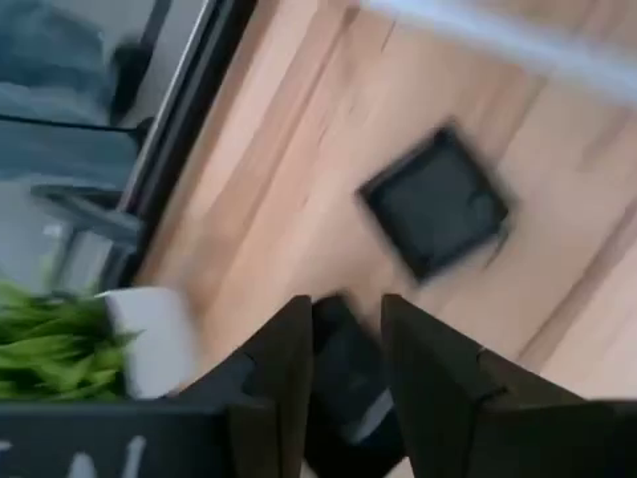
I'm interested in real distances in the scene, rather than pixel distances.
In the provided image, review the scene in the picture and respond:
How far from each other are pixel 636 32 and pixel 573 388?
16.4 cm

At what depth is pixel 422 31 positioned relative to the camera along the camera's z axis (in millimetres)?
233

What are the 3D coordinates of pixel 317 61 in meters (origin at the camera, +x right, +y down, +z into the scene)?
(0.000, -0.106, 0.258)

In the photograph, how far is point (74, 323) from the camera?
0.694 feet

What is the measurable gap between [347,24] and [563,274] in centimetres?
17.9

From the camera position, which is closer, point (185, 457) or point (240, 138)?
point (185, 457)

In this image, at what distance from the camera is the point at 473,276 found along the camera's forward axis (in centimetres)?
22.2

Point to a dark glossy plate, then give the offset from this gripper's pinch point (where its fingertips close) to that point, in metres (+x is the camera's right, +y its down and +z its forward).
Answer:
[344,389], offset (0.006, 0.058, 0.114)

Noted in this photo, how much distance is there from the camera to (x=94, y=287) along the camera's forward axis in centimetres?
31.2

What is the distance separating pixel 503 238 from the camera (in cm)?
21.5

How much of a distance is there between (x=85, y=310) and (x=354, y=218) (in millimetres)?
152

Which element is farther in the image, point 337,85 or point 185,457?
point 337,85

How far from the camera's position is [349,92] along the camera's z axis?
0.25 metres

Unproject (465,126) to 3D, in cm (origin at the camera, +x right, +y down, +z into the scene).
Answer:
(7.6, -5.8, 22.4)

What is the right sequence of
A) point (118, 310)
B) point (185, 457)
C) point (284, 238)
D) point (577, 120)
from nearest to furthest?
point (185, 457)
point (577, 120)
point (118, 310)
point (284, 238)

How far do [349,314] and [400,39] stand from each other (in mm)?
152

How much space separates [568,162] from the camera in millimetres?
204

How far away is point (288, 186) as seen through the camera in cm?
26.5
